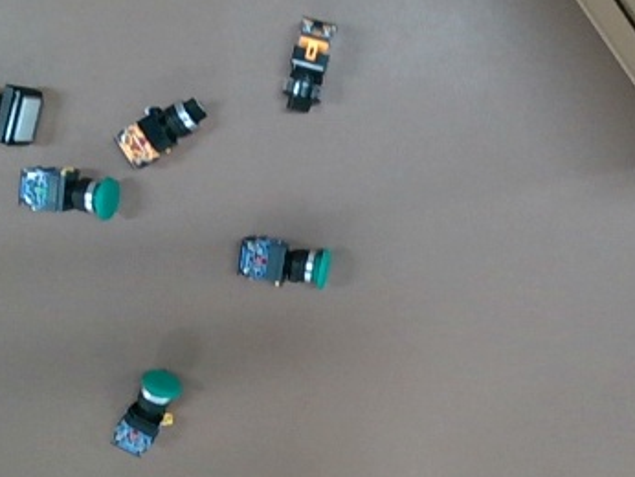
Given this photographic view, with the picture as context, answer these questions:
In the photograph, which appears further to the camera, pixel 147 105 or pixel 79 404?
pixel 79 404

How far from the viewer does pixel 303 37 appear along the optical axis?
588 millimetres

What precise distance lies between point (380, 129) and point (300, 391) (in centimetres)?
25.9

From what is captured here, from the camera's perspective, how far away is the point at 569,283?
2.114 feet

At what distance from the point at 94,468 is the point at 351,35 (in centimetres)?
48.2

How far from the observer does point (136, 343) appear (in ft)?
2.24

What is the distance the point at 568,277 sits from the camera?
25.32 inches

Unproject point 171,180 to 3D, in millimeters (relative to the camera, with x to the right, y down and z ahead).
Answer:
(-130, -52, 651)

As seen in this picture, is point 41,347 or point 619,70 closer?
point 619,70

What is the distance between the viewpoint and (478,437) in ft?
2.22

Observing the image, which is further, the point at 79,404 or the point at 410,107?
the point at 79,404

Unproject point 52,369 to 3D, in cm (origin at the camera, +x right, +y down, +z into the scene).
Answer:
(-25.2, 12.6, 69.2)

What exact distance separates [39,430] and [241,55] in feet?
1.34

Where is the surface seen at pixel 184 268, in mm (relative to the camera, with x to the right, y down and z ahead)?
(-122, 28, 665)

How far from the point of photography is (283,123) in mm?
635

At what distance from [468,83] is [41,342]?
0.46 m

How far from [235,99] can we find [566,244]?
0.33m

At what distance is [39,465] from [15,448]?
0.092 ft

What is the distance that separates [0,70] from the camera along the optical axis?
25.31 inches

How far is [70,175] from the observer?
0.64 metres

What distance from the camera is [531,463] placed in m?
0.68
